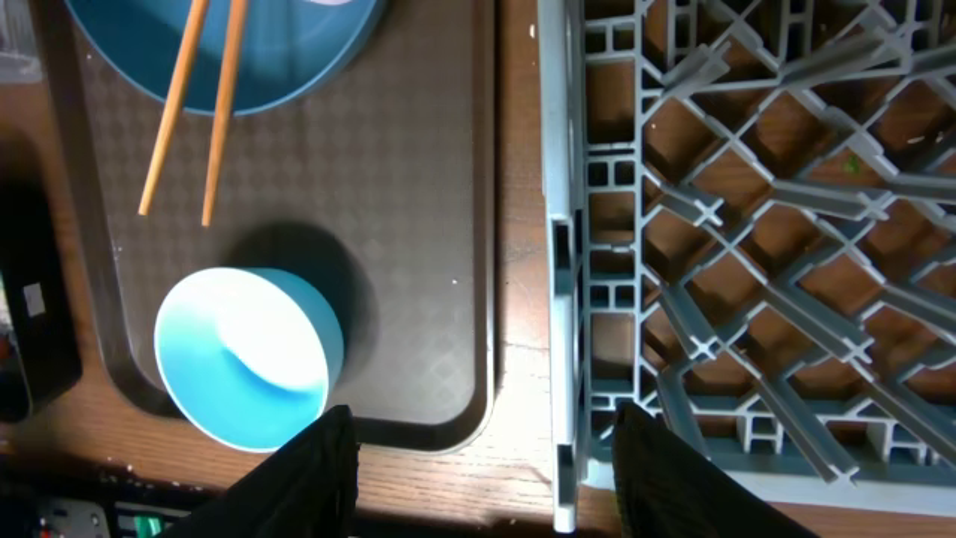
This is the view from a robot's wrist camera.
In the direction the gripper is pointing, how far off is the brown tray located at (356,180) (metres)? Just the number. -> 0.223
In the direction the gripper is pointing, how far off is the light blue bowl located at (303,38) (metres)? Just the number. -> 0.242
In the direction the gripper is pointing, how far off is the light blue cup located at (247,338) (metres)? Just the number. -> 0.216
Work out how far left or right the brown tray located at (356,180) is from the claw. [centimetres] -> 7.4 to the left
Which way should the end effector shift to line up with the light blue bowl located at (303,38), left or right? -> left
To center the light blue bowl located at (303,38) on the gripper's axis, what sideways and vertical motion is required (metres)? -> 0.102 to the left, 0.076 up
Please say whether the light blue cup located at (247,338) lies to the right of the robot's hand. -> no
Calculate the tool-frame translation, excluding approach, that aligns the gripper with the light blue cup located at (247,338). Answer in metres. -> 0.161 to the left, 0.116 down
